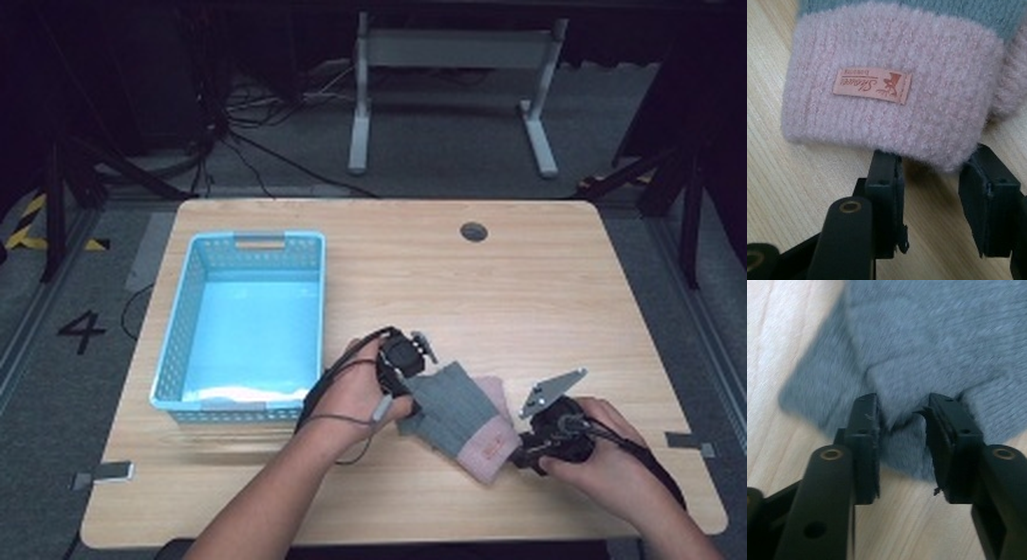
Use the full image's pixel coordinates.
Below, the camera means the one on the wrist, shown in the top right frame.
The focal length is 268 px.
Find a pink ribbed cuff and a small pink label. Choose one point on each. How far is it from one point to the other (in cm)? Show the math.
Pink ribbed cuff: pixel (893, 113), depth ≈ 9.6 cm
Small pink label: pixel (872, 85), depth ≈ 9.7 cm
Gap across the image ≈ 1.3 cm
Depth gap = 9.7 − 9.6 = 0.1 cm
Straight-line distance = √(gap across the image² + depth gap²) = √(1.3² + 0.1²) = 1.3 cm
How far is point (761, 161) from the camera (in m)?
0.119
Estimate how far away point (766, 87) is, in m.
0.123
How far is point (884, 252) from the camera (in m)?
0.075
